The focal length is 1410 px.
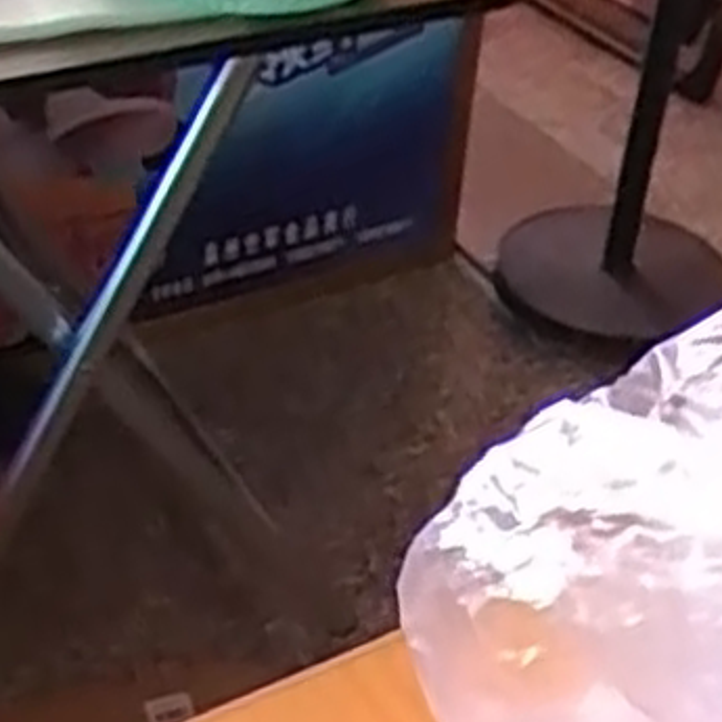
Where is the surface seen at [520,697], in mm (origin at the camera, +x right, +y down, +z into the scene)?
(39, 83, 348)

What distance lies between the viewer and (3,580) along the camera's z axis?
4.547 ft

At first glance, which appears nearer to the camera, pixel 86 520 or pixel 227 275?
pixel 86 520

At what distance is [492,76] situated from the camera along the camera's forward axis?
2.18 metres

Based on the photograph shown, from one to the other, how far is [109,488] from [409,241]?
58.4cm

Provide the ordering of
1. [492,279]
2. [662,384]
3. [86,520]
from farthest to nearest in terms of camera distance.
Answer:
1. [492,279]
2. [86,520]
3. [662,384]

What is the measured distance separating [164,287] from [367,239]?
0.27 meters

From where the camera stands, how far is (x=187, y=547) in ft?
4.53

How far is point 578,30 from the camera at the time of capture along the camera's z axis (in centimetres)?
223.8

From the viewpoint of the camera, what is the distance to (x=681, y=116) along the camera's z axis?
86.06 inches

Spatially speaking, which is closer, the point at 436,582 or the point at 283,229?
the point at 436,582

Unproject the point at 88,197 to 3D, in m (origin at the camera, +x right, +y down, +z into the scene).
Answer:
(-0.291, -0.174, 1.500)

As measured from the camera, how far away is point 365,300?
5.433 ft

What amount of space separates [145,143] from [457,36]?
0.39m

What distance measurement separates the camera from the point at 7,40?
2.450 feet

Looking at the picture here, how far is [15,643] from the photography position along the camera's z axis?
4.593 feet

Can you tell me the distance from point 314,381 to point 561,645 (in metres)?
1.28

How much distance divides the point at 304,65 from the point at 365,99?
113 mm

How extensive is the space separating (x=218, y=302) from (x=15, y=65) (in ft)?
2.88

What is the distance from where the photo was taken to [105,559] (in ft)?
4.51

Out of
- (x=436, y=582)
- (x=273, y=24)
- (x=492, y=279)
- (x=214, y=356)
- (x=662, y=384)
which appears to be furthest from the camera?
(x=492, y=279)

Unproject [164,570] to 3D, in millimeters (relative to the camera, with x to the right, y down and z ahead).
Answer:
(-195, 207, 1386)

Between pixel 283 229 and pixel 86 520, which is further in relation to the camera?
pixel 283 229
